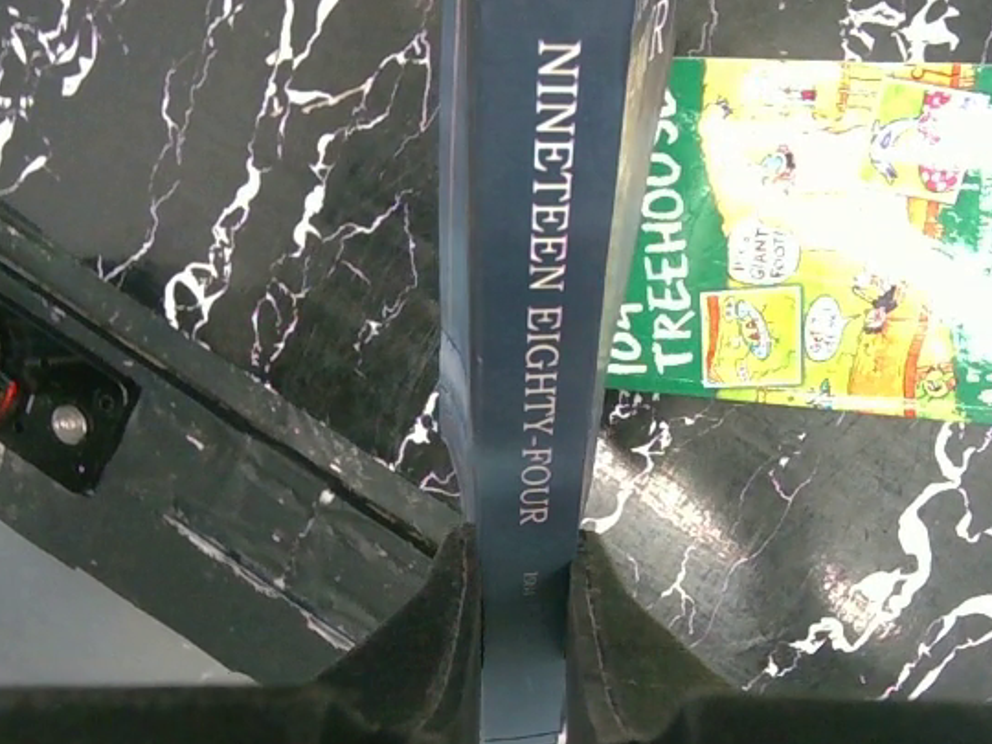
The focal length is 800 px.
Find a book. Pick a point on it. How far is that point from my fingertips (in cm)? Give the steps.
Where the fingertips would meet: at (497, 540), depth ≈ 14.9 cm
Book: at (871, 206), depth ≈ 30.0 cm
Ahead = object depth - fingertip depth = 30.0 - 14.9 = 15.1 cm
Right of the fingertips ≈ 13.4 cm
Down from the fingertips ≈ -10.8 cm
Total distance = √(ahead² + right² + down²) = √(15.1² + 13.4² + (-10.8)²) = 22.9 cm
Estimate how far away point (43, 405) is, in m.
0.415
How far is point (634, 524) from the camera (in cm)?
36.7
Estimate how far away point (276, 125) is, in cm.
36.8
